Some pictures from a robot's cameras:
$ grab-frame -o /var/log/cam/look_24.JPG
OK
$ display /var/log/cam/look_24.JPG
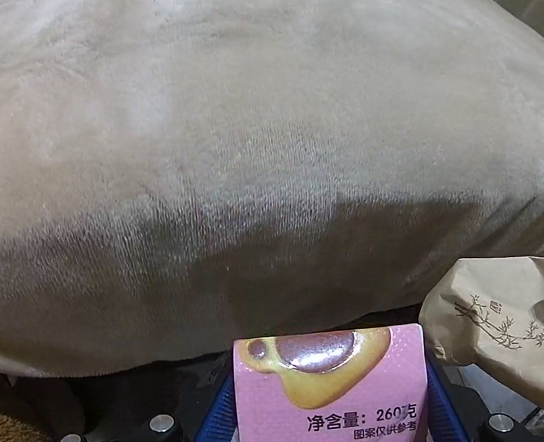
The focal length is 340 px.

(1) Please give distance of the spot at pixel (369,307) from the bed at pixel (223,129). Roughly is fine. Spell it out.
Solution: seventeen centimetres
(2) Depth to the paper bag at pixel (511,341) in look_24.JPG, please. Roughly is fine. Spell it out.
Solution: ten centimetres
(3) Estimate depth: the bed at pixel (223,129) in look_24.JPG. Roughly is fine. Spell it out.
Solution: fourteen centimetres
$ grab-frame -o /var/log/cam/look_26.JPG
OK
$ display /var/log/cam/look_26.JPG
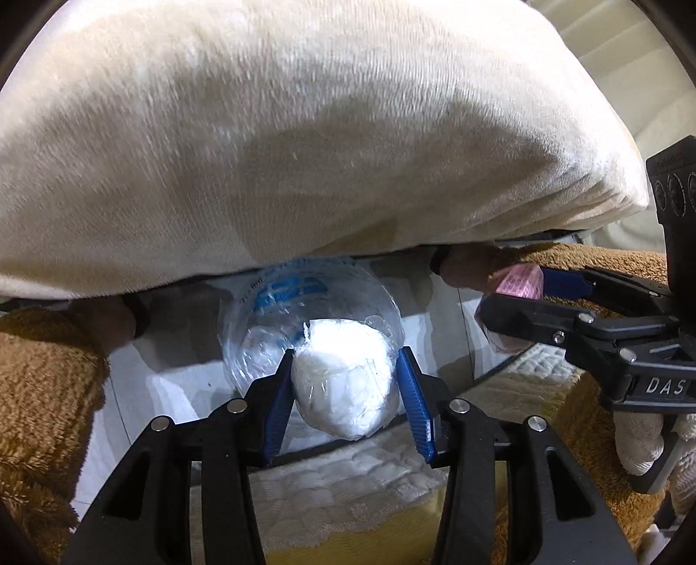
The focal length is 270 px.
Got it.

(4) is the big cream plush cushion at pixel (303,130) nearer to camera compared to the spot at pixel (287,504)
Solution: yes
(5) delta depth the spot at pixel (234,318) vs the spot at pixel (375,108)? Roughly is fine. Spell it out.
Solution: twenty-four centimetres
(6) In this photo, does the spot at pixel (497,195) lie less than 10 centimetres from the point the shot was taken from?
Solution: no
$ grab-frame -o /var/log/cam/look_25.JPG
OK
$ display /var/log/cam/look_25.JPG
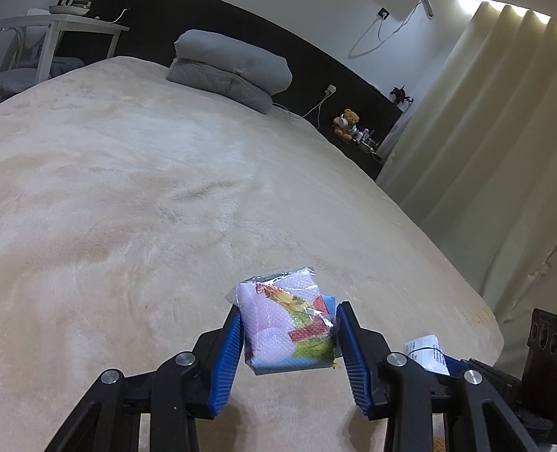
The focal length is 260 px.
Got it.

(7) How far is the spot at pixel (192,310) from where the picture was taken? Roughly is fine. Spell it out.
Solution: twenty-two centimetres
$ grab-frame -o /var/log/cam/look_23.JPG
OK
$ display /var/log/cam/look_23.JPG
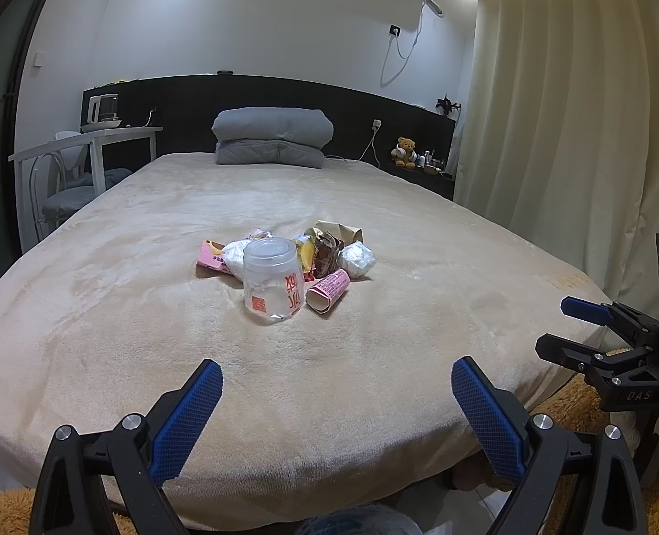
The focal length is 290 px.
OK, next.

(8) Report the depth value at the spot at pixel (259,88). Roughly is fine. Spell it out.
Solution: one hundred sixty-seven centimetres
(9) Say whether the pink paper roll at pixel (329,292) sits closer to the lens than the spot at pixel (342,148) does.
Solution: yes
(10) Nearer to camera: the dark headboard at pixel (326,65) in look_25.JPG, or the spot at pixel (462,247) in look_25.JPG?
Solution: the spot at pixel (462,247) in look_25.JPG
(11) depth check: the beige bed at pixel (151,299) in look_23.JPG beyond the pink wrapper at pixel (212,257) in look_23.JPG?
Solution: no
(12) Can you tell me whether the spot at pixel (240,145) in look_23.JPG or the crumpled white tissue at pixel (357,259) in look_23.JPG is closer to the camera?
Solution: the crumpled white tissue at pixel (357,259) in look_23.JPG
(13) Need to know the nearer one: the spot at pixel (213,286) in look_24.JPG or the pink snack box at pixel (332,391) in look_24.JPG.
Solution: the pink snack box at pixel (332,391) in look_24.JPG
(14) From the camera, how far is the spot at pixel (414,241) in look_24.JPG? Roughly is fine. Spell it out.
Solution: eighteen centimetres
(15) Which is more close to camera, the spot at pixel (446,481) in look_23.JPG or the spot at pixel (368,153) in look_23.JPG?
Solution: the spot at pixel (446,481) in look_23.JPG
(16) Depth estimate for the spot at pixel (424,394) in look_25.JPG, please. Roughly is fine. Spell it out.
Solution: five centimetres
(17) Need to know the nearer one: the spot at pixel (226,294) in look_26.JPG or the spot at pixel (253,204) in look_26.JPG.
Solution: the spot at pixel (253,204) in look_26.JPG
